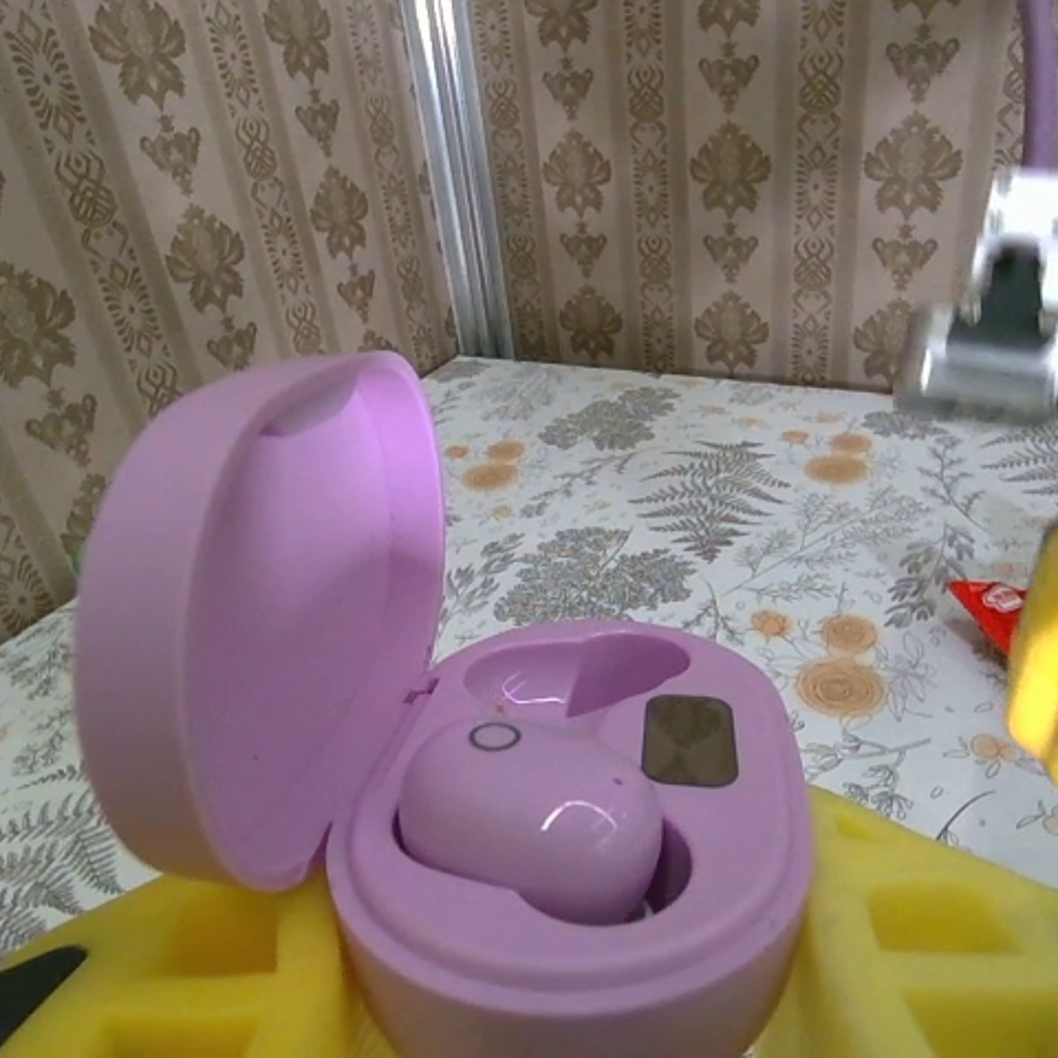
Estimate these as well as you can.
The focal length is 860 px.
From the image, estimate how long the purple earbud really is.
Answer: The object referred to as the purple earbud is roughly 2.1 centimeters long.
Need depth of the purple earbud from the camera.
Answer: Measured from the camera, the purple earbud is 6.4 centimeters away.
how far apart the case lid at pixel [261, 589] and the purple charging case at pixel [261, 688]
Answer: The distance separating the case lid at pixel [261, 589] and the purple charging case at pixel [261, 688] is roughly 0.9 centimeters.
